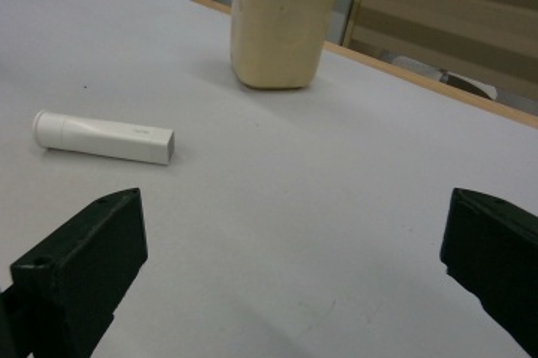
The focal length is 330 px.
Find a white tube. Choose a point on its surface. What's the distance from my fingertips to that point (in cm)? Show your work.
Where the fingertips would meet: pixel (289, 203), depth ≈ 11.2 cm
White tube: pixel (115, 139), depth ≈ 21.3 cm
Forward = object depth - fingertip depth = 21.3 - 11.2 = 10.1 cm
Right of the fingertips ≈ -10.6 cm
Down from the fingertips ≈ -3.5 cm
Straight-line distance = sqrt(forward^2 + right^2 + down^2) = sqrt(10.1^2 + (-10.6)^2 + (-3.5)^2) = 15.1 cm
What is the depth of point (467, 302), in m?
0.17
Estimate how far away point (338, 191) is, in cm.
22.7
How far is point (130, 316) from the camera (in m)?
0.15
